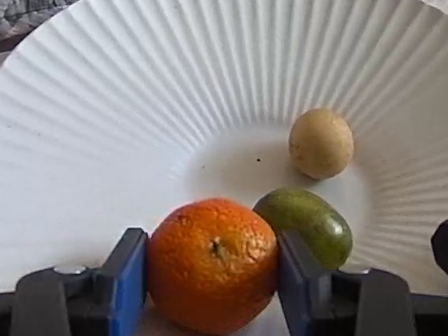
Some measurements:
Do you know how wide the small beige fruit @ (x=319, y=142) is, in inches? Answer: 1.0 in
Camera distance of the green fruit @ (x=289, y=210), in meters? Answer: 0.185 m
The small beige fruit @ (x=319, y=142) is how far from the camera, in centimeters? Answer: 21.5 cm
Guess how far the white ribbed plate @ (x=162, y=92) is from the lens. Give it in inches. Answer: 9.4 in
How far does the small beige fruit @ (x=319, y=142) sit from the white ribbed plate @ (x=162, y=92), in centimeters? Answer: 6.7 cm
